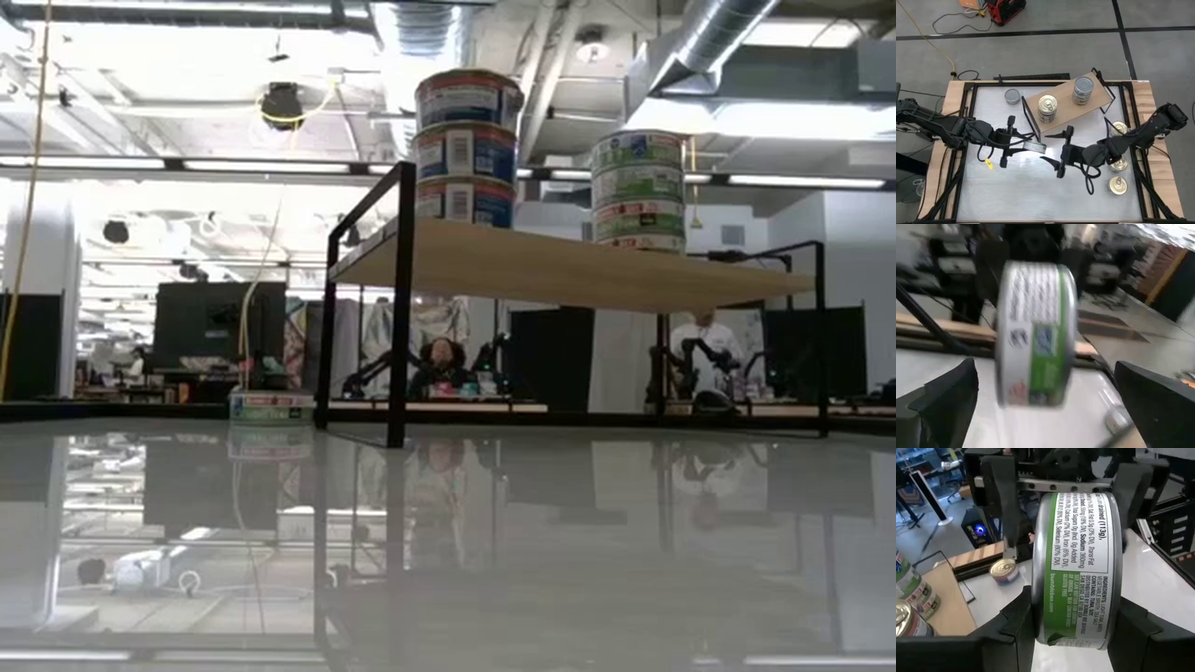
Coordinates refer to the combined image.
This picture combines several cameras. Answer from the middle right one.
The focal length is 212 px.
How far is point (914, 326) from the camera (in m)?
0.591
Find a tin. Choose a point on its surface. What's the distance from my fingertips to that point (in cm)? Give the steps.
Where the fingertips would meet: at (1051, 368), depth: about 10.9 cm
Tin: at (1035, 334), depth: about 9.8 cm
Ahead = object depth - fingertip depth = 9.8 - 10.9 = -1.1 cm
Right of the fingertips: about -0.9 cm
Down from the fingertips: about -1.7 cm
Straight-line distance = sqrt(ahead^2 + right^2 + down^2) = sqrt((-1.1)^2 + (-0.9)^2 + (-1.7)^2) = 2.2 cm
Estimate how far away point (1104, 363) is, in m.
0.746
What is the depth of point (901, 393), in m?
0.424
